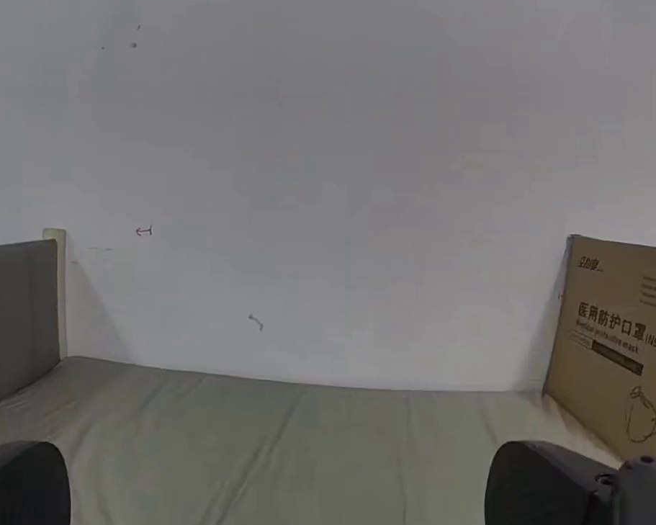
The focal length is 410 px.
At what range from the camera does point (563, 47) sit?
1.07 meters

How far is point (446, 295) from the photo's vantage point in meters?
1.14

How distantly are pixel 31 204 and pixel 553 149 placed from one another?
1.60m

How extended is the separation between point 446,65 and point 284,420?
103.6 centimetres

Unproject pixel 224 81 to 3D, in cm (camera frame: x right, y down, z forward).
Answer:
(-27.4, -49.9, 102.4)

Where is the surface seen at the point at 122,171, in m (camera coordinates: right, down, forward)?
(-0.573, -0.258, 1.031)

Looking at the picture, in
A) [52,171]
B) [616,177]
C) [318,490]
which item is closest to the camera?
[318,490]

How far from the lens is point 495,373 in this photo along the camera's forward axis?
3.884ft

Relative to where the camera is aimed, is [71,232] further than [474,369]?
No

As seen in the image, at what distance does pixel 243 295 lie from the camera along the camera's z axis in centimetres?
109.8

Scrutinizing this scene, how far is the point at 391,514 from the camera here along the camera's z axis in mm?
592

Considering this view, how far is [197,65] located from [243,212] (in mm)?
438

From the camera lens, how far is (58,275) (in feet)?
3.30

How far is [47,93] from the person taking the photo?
0.98m

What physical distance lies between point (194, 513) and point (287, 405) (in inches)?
17.64

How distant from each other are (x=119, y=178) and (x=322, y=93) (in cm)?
61.6

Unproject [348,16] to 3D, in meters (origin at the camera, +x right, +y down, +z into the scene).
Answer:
(0.076, -0.693, 1.024)

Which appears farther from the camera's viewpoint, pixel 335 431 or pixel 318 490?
pixel 335 431

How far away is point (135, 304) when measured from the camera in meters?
1.08

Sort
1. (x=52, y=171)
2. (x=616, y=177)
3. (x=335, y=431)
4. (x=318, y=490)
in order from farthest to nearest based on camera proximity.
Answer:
(x=616, y=177), (x=52, y=171), (x=335, y=431), (x=318, y=490)

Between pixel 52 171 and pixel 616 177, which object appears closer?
pixel 52 171

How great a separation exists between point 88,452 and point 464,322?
101.2cm

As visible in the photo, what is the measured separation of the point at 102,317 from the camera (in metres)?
1.07
